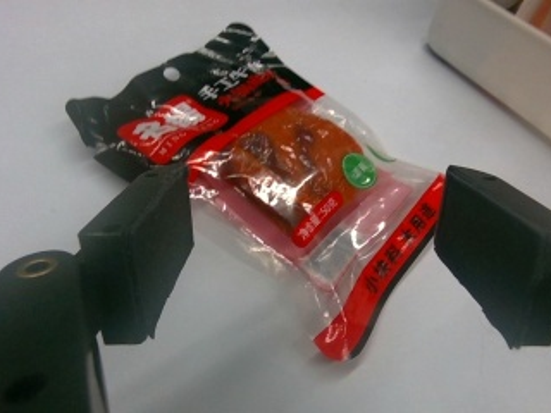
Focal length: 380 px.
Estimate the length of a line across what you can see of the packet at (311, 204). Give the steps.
True size ~ 15.2 cm
Opposite edges: (155, 69), (399, 279)
Size in the image = sqrt((399 - 155)**2 + (279 - 69)**2) = 322 px
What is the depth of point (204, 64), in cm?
19.8
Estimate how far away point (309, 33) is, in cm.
26.1
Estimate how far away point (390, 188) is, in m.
0.177
